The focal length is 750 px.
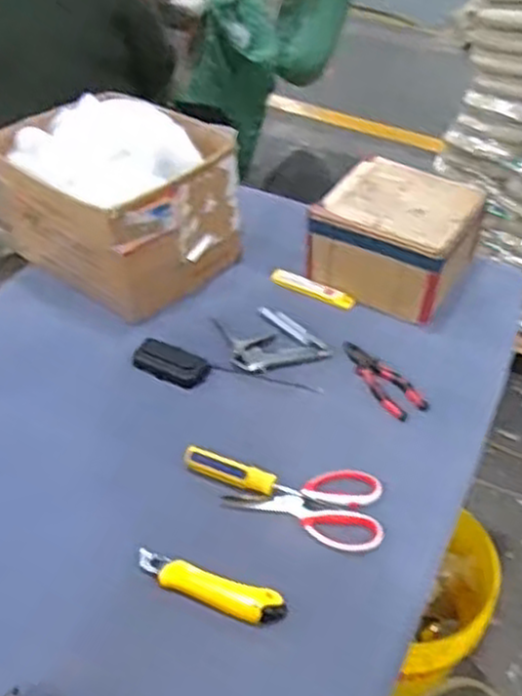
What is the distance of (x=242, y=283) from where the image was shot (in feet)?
3.886

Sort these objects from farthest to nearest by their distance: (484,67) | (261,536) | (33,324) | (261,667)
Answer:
(484,67) > (33,324) > (261,536) > (261,667)

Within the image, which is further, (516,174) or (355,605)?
(516,174)

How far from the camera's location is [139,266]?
3.502 ft

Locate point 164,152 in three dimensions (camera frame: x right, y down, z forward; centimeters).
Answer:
(-14.3, -28.9, 114.2)

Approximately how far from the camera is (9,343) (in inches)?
41.50

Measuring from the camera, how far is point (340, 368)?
1058 millimetres

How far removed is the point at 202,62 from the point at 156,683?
199.8 centimetres

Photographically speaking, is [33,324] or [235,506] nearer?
[235,506]

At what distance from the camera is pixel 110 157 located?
1122mm

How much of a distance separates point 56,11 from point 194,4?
506 mm

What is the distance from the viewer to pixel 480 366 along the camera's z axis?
1.072 meters

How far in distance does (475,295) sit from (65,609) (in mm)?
785

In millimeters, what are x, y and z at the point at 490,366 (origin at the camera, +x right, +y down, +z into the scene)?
(333, 27, 1075)

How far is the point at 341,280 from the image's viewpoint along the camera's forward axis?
115.2 centimetres

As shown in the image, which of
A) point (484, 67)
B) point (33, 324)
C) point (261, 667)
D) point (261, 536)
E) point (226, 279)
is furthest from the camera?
point (484, 67)

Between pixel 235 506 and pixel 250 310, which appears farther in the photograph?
pixel 250 310

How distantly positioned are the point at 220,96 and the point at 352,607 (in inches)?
78.05

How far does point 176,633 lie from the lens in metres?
0.775

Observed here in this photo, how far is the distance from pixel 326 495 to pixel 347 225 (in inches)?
16.65

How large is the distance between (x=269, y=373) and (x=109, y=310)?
0.254m

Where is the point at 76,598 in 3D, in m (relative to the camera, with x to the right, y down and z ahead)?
(-0.192, 0.262, 0.777)

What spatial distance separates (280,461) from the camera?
0.928 metres
